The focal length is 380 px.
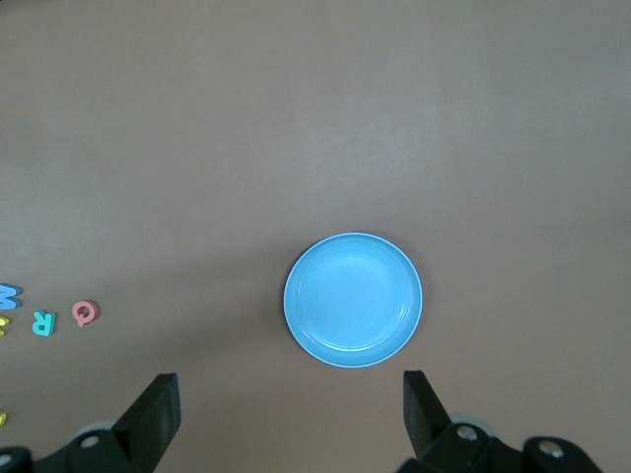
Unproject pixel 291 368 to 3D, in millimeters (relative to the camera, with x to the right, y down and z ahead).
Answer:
(-40, 196, 575)

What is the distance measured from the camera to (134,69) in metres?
0.528

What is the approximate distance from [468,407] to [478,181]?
344 millimetres

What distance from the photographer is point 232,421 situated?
582 millimetres

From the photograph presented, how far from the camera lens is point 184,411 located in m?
0.580

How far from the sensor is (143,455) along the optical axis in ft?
0.385

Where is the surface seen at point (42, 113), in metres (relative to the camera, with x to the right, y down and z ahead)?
(-0.388, -0.176, 0.534)

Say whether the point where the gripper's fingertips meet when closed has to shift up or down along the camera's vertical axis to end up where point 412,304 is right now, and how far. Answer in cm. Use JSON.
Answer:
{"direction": "down", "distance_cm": 3.7}

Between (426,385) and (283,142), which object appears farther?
(283,142)

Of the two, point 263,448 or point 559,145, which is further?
point 263,448

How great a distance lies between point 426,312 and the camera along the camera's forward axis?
22.37 inches

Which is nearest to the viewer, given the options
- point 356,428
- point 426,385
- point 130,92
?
point 426,385

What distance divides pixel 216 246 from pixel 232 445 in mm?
311

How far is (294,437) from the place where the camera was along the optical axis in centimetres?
58.6

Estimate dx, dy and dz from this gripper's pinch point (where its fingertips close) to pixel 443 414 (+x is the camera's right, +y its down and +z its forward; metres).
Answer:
(0.049, -0.006, -0.049)

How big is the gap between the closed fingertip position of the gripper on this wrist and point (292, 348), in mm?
423

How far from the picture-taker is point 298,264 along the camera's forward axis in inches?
21.17

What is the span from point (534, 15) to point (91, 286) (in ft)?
2.437

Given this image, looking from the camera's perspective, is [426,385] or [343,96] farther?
[343,96]

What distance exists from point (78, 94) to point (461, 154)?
1.802ft

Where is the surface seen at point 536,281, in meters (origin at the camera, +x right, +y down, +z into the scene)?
(0.326, 0.064, 0.564)

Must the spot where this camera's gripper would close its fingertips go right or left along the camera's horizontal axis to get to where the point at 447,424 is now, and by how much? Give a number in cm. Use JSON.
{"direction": "right", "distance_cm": 4.9}

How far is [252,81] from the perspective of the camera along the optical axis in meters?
0.532

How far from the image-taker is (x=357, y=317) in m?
0.563

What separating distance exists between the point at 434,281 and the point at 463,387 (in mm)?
174

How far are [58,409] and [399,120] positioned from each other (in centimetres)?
67.0

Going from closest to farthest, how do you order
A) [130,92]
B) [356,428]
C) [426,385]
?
[426,385]
[130,92]
[356,428]
